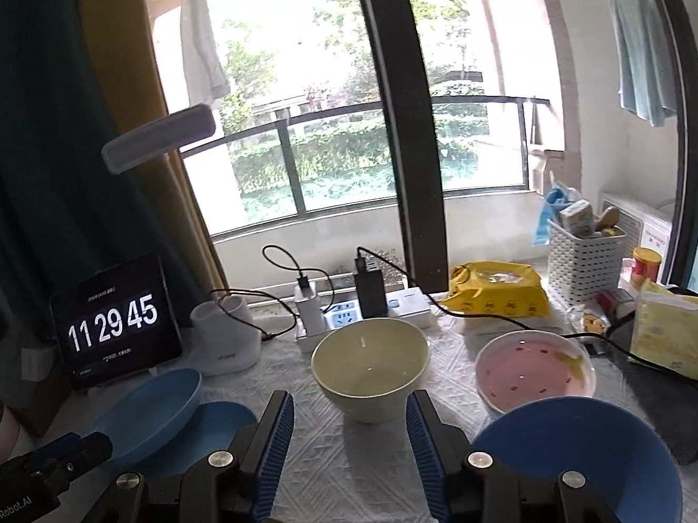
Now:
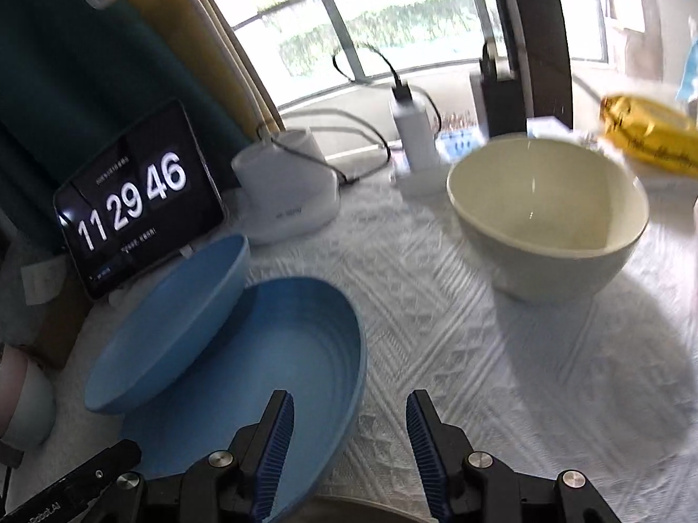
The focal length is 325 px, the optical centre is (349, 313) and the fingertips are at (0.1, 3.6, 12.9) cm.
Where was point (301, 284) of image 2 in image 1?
[232, 406]
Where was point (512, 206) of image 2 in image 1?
[359, 364]
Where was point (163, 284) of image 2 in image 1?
[137, 392]
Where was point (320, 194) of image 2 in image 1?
[249, 345]
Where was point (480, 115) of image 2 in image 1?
[356, 294]
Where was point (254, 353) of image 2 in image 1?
[201, 450]
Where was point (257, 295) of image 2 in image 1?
[204, 412]
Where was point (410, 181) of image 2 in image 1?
[306, 342]
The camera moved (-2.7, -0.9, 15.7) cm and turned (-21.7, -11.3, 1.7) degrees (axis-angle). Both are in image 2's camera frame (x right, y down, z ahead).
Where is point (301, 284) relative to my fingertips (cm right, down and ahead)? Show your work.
Match in image 1: (232, 406)
Lens distortion: small
Corrected for the turn = (232, 406) rotated by (21.7, 11.3, -1.7) degrees = (305, 281)
Parallax in x = 305 - 301 = 4 px, too small to triangulate
Depth by eye ≈ 20.3 cm
Right of the camera = (x - centre x) · depth / focal length = (301 - 349) · 20.3 / 325 = -3.0 cm
Down from the camera = (y - centre y) · depth / focal length = (284 - 313) · 20.3 / 325 = -1.8 cm
From the fingertips = (right, down, depth) - fingertips = (-3.0, -1.8, 20.3) - (0.1, 3.6, 12.9) = (-3.1, -5.4, 7.4) cm
If I closed now, would that point be between the fingertips? no
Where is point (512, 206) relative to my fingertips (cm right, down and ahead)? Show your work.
Match in image 1: (359, 364)
Lens distortion: too large to triangulate
Depth by eye ≈ 19.4 cm
Right of the camera ≈ 11.2 cm
Down from the camera ≈ -7.3 cm
From the fingertips = (right, down, depth) - fingertips = (11.2, -7.3, 19.4) - (0.1, 3.6, 12.9) = (11.1, -10.9, 6.5) cm
If I closed now, would that point be between the fingertips? no
